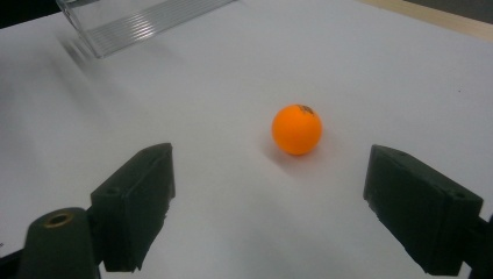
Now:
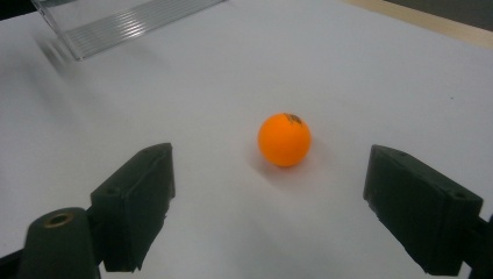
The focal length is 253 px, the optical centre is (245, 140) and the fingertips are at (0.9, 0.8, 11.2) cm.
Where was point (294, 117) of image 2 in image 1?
[307, 108]
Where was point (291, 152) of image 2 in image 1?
[303, 142]
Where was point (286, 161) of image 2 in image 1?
[298, 149]
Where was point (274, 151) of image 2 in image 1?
[287, 140]
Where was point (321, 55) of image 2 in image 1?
[331, 50]
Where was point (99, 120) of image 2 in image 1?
[120, 113]
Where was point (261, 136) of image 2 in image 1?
[274, 126]
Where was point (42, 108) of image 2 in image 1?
[67, 102]
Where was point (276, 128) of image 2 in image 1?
[290, 118]
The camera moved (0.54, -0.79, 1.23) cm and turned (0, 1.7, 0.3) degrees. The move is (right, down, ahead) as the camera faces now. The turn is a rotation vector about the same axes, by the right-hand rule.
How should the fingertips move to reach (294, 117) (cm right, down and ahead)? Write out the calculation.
In image 1: (307, 108)
Lens distortion: small
Corrected for the turn = (307, 108) rotated by (0, -1.7, -0.3) degrees = (299, 108)
Disparity in y = 108 - 117 = -9 px, too small to triangulate
Estimated depth ≈ 18.3 cm
Right of the camera = (x - centre x) · depth / focal length = (294 - 245) · 18.3 / 253 = 3.5 cm
Down from the camera = (y - centre y) · depth / focal length = (117 - 140) · 18.3 / 253 = -1.7 cm
From the fingertips = (right, down, depth) - fingertips = (3.5, -1.7, 18.3) - (0.9, 0.8, 11.2) = (2.6, -2.5, 7.1) cm
If I closed now, would that point be between the fingertips? no
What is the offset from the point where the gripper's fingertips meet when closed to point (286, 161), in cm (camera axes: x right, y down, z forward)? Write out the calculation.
In image 1: (298, 149)
Lens distortion: small
Corrected for the turn = (298, 149) rotated by (0, -1.7, -0.3) degrees = (290, 149)
Disparity in y = 149 - 161 = -12 px
Pixels from centre = 149 - 140 = 9 px
Depth = (focal length · move down - pixels from centre · move ahead) / disparity = (253 · (-0.79) - 9 · 1.23) / (-12) = (-199.87 - 11.07) / (-12) = -210.94 / (-12) = 17.6 cm
Right of the camera = (x - centre x) · depth / focal length = (286 - 245) · 17.6 / 253 = 2.9 cm
Down from the camera = (y - centre y) · depth / focal length = (161 - 140) · 17.6 / 253 = 1.5 cm
From the fingertips = (right, down, depth) - fingertips = (2.9, 1.5, 17.6) - (0.9, 0.8, 11.2) = (2.0, 0.7, 6.4) cm
If I closed now, would that point be between the fingertips? no
